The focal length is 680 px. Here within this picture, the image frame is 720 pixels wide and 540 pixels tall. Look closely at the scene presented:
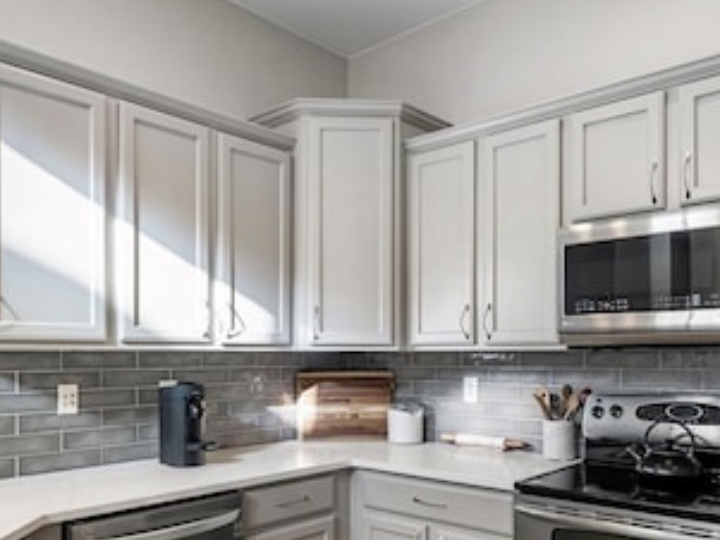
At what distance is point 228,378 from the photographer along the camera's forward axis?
316 cm

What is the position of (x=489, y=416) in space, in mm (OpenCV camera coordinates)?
(603, 692, 3075)

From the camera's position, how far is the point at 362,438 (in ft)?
11.0

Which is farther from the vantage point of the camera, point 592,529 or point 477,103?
point 477,103

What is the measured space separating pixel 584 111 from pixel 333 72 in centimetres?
178

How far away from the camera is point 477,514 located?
2330 millimetres

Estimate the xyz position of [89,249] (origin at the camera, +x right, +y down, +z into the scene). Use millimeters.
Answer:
(-924, -57, 2378)

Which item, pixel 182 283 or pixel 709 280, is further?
pixel 182 283

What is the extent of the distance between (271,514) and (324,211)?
1.36 meters

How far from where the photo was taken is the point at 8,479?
235 centimetres

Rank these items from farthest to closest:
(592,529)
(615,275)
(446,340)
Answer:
1. (446,340)
2. (615,275)
3. (592,529)

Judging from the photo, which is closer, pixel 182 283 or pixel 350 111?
pixel 182 283

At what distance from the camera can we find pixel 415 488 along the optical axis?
8.23 ft

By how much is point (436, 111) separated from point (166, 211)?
1567 millimetres

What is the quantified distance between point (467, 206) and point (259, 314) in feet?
3.29

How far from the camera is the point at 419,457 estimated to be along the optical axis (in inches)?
109

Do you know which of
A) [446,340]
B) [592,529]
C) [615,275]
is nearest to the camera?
[592,529]

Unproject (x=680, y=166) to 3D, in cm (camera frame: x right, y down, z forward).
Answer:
(109, -34, 233)

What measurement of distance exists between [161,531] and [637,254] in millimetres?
1831

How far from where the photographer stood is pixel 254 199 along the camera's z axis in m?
2.98

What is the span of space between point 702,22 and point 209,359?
2451 mm

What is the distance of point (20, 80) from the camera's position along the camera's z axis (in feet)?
7.48

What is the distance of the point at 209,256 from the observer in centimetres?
276
